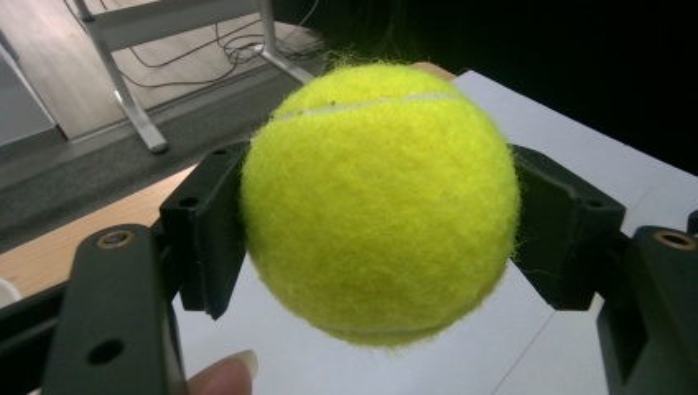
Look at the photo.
- What is the depth value of pixel (632, 153)?
A) 468mm B) 223mm
- A)
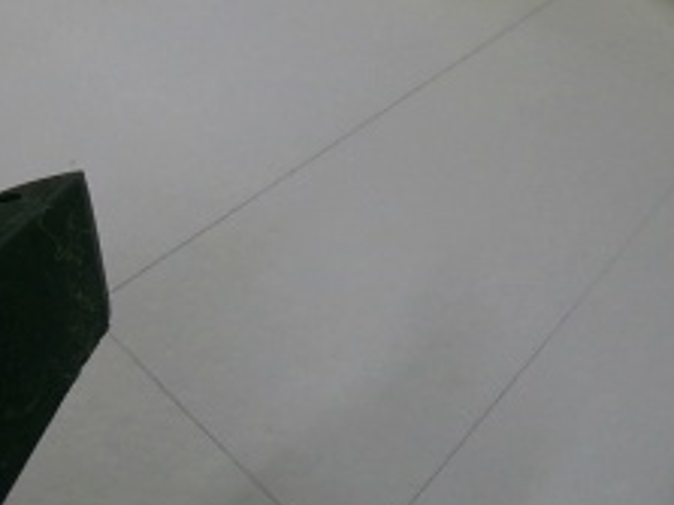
- What is the depth value of pixel (122, 125)?
A) 105mm B) 209mm C) 53mm D) 27mm
- B)
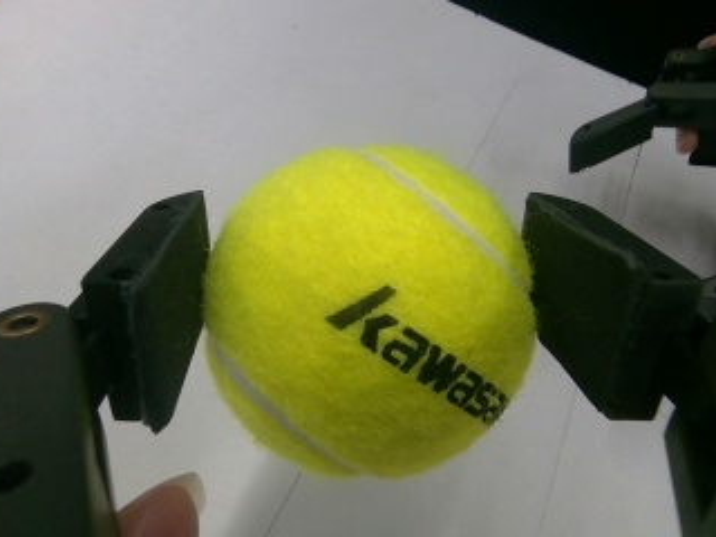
- What is the depth value of pixel (649, 296)?
A) 73mm B) 39mm
- A)
